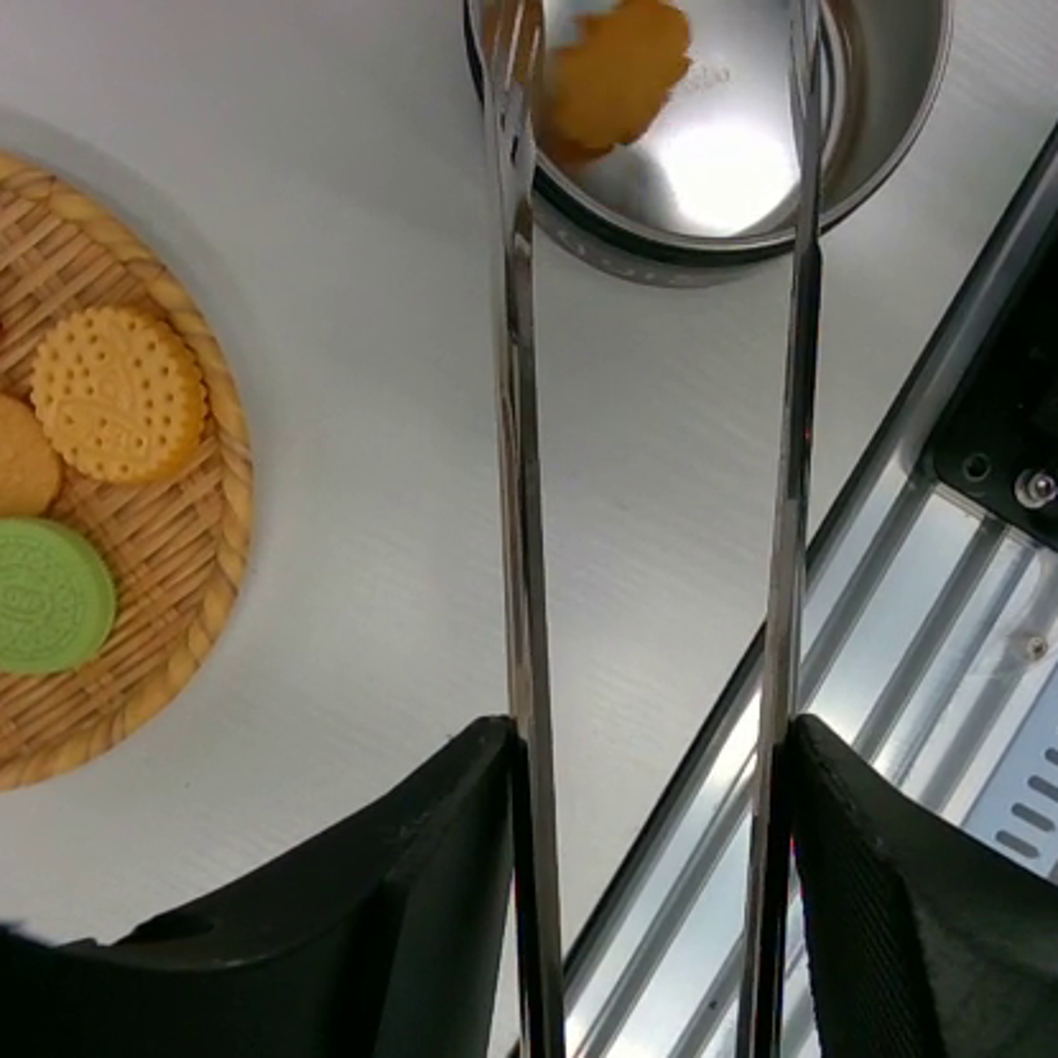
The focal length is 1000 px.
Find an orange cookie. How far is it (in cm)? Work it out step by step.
Pixel: (618, 75)
Opposite edges: (571, 46), (664, 103)
Span in pixels = √((664 - 571)² + (103 - 46)²) = 109 px
Physical span ≈ 3.1 cm
Depth = focal length × physical span / span in pixels = 1000 × 3.1 / 109 = 28.4 cm
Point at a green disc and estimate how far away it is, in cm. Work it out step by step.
Pixel: (29, 597)
Opposite edges: (28, 518), (28, 674)
Span in pixels = 674 - 518 = 156 px
Physical span ≈ 4.3 cm
Depth = focal length × physical span / span in pixels = 1000 × 4.3 / 156 = 27.6 cm
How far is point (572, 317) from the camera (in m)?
0.301
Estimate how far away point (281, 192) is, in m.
0.286
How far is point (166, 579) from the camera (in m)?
0.283
